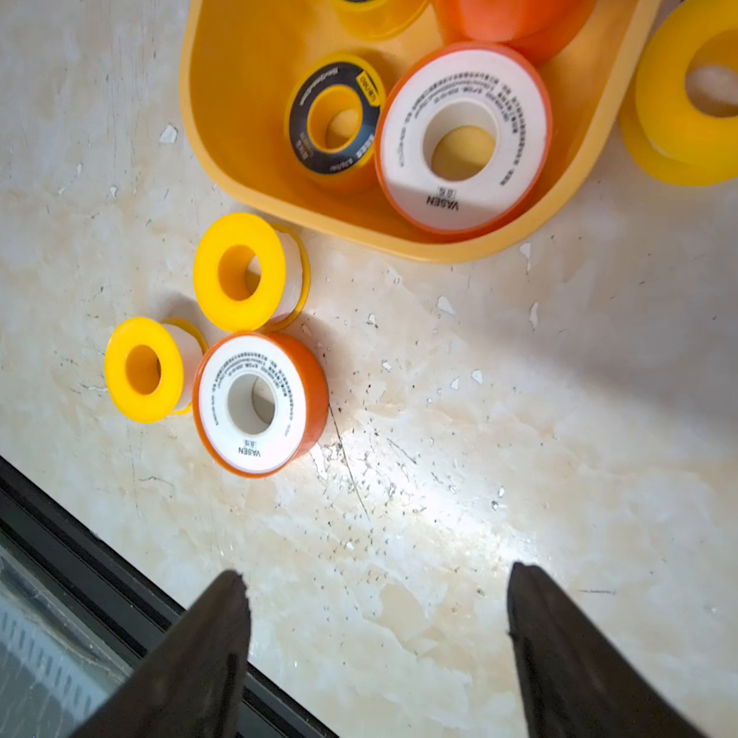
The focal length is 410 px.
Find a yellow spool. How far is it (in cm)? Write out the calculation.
Position in the image: (251, 275)
Edges: (194, 272), (310, 272)
Size in the image = 310 - 194 = 116 px
Actual size ≈ 6.3 cm
Distance from the camera = focal length · actual size / size in the image = 410 · 6.3 / 116 = 22.3 cm
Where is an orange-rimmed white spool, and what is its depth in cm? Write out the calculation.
Position in the image: (259, 413)
Edges: (195, 402), (327, 409)
Size in the image = √((327 - 195)² + (409 - 402)²) = 132 px
Actual size ≈ 7.6 cm
Distance from the camera = focal length · actual size / size in the image = 410 · 7.6 / 132 = 23.6 cm
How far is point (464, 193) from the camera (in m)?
0.172
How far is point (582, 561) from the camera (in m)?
0.191
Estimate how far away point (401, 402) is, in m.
0.215
